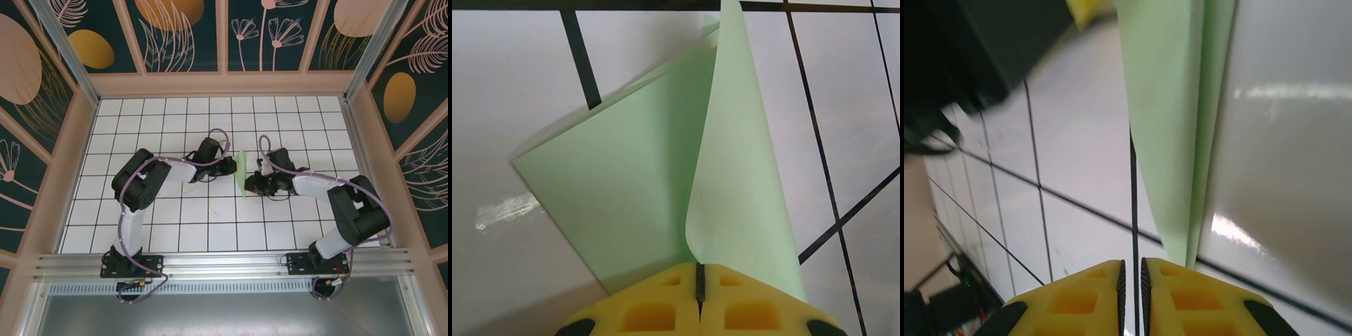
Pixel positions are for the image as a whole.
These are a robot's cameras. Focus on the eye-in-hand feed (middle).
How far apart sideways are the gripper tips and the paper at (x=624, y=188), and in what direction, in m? 0.020 meters to the left
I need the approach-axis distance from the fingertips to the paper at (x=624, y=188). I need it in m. approx. 0.007 meters
